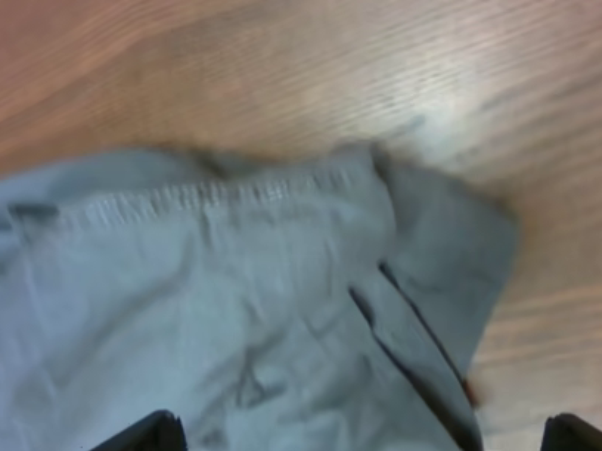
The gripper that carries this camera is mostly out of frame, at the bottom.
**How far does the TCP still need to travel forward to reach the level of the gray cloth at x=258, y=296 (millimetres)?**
168 mm along the approach axis.

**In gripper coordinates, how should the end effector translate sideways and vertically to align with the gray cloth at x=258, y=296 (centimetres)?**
It's 6.0 cm left and 6.0 cm down in the gripper's frame.

